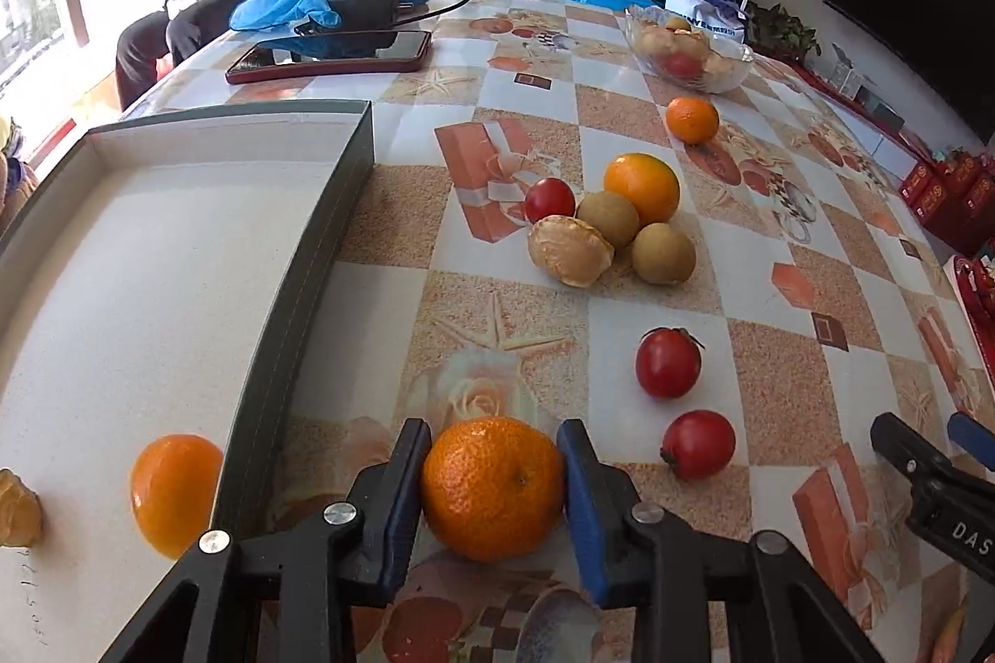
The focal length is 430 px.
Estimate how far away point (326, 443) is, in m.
0.124
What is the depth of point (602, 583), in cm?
6.4
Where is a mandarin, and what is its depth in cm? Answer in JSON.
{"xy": [494, 488], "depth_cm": 9.3}
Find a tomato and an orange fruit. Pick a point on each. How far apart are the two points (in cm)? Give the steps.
Tomato: at (549, 200), depth ≈ 16.8 cm
Orange fruit: at (643, 188), depth ≈ 16.7 cm
Gap across the image ≈ 4.1 cm
Depth gap = 16.8 - 16.7 = 0.1 cm
Total distance = √(gap across the image² + depth gap²) = √(4.1² + 0.1²) = 4.1 cm
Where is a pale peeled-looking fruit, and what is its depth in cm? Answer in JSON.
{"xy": [569, 252], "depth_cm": 15.0}
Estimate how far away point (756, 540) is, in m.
0.064
